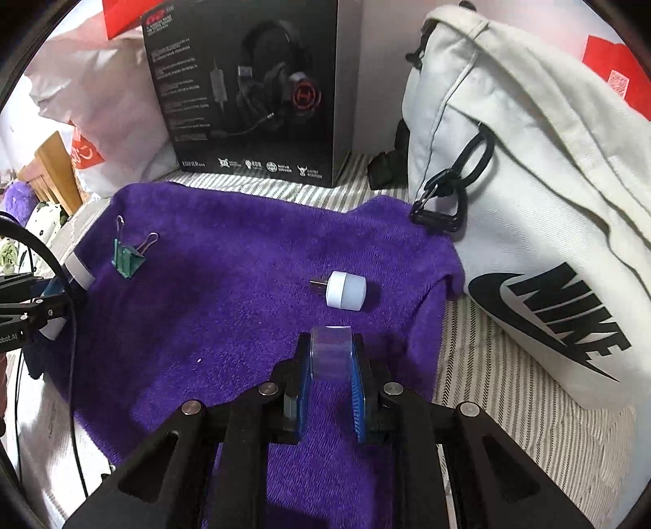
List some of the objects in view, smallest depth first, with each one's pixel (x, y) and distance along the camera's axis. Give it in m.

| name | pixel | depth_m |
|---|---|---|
| black carabiner | [448, 182] | 0.112 |
| green binder clip | [127, 260] | 0.166 |
| purple towel | [223, 295] | 0.167 |

